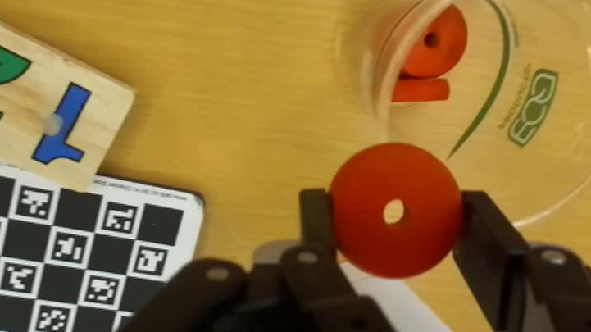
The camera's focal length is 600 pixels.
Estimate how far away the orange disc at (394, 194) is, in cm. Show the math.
Physical span ≈ 3.4 cm
Edge pixels: (387, 143), (407, 276)
Apparent span = √((407 - 387)² + (276 - 143)²) = 134 px
Depth = focal length · physical span / apparent span = 600 · 3.4 / 134 = 15.2 cm
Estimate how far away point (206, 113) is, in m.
0.294
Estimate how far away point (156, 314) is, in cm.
10.6
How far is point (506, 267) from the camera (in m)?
0.133
